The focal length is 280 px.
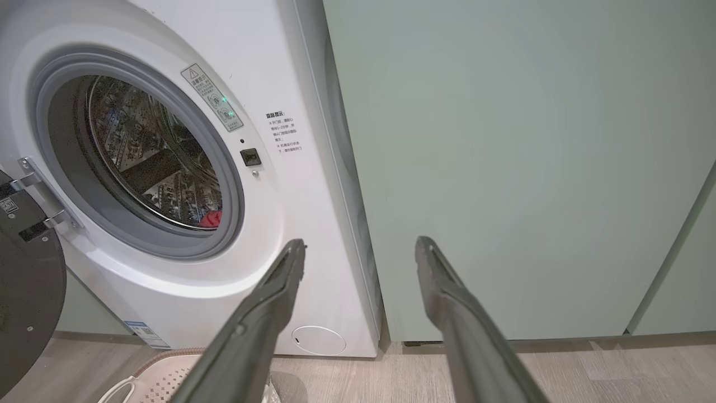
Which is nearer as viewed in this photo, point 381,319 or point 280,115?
point 280,115

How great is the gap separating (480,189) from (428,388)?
425 mm

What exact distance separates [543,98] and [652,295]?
1.281 ft

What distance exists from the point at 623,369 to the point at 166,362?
0.882 metres

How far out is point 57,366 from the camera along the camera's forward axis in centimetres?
74.4

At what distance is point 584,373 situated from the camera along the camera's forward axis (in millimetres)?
500

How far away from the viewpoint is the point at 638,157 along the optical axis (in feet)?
0.976

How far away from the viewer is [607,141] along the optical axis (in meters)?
0.291

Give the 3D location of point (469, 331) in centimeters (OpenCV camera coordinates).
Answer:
(2.8, 3.2, 6.8)

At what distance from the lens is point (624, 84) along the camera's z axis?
260 mm

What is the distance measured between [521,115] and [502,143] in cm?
3.4

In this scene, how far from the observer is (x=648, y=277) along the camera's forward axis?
38.8 centimetres

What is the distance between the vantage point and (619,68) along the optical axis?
25.3cm

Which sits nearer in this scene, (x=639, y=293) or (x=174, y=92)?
(x=174, y=92)

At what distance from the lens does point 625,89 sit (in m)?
0.263

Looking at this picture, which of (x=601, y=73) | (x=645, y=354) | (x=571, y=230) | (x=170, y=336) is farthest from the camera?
(x=170, y=336)

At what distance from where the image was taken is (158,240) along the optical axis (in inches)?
19.65

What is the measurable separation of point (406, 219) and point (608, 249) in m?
0.285

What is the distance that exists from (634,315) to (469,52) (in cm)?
51.4

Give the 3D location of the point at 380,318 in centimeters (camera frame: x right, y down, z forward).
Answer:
(4.7, 23.7, 56.8)

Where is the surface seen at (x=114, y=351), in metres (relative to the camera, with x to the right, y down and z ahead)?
(-0.701, 0.425, 0.759)

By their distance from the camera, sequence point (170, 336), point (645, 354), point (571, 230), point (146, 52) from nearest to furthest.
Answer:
point (146, 52) < point (571, 230) < point (645, 354) < point (170, 336)

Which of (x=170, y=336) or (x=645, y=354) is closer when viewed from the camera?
(x=645, y=354)
